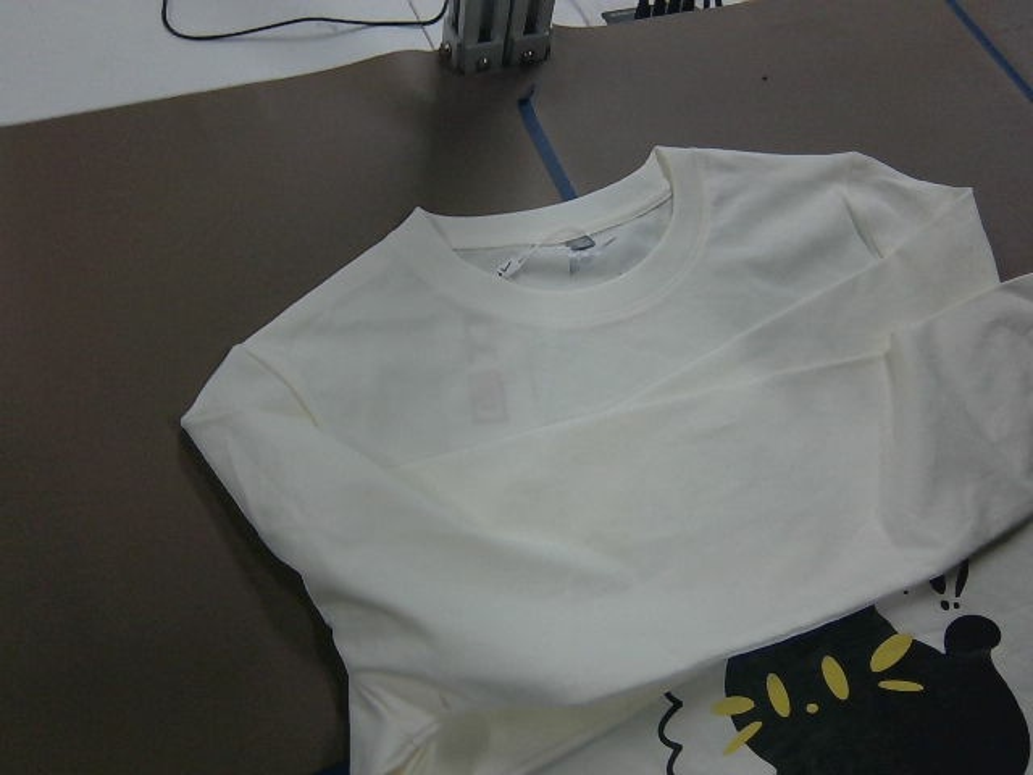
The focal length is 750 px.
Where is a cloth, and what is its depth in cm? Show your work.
Position in the image: (589, 448)
Edges: (534, 210), (750, 647)
Size in pixels = sqrt((750 - 534)^2 + (647 - 210)^2) = 487 px
True size: about 27.1 cm
Depth = focal length * true size / size in pixels = 750 * 27.1 / 487 = 41.7 cm
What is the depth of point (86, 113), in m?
0.442
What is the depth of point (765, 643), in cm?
35.1
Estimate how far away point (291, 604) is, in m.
0.339
